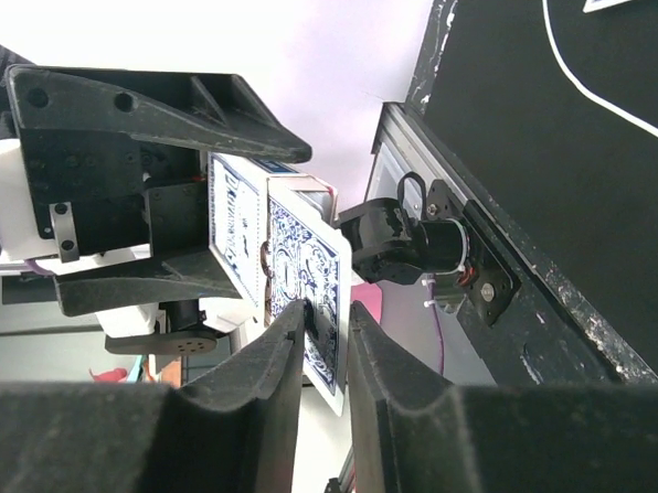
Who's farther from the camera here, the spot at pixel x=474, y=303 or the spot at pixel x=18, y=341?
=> spot at pixel x=18, y=341
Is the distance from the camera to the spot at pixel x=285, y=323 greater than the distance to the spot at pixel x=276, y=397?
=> yes
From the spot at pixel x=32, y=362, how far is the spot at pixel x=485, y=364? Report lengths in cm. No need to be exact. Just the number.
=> 317
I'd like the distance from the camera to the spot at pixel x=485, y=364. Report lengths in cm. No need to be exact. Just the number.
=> 48
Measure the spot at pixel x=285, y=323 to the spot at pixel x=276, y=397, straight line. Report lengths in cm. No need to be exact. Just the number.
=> 5
